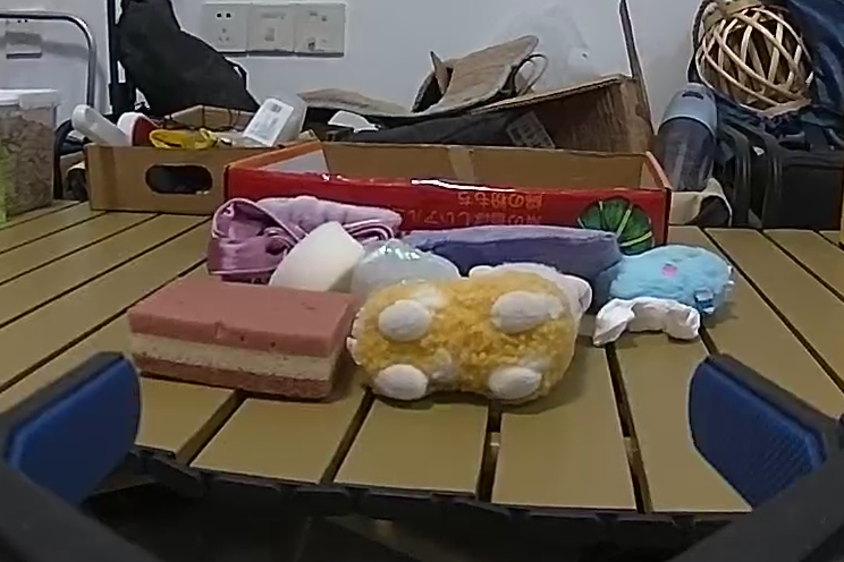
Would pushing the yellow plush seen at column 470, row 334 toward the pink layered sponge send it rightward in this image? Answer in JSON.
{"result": "no"}
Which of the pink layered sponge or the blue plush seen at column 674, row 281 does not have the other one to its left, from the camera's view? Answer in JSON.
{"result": "the pink layered sponge"}
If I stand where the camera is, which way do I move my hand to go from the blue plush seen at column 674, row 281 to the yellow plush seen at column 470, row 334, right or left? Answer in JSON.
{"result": "left"}
